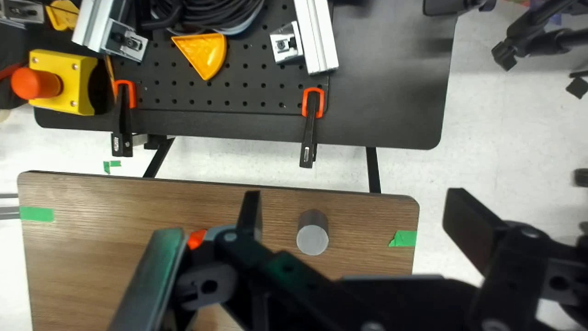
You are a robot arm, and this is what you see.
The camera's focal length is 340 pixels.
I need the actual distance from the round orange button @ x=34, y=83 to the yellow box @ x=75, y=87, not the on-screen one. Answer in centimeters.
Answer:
4.8 centimeters.
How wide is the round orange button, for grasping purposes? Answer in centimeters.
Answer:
3.6 centimeters.
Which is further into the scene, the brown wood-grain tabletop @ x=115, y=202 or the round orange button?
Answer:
The brown wood-grain tabletop.
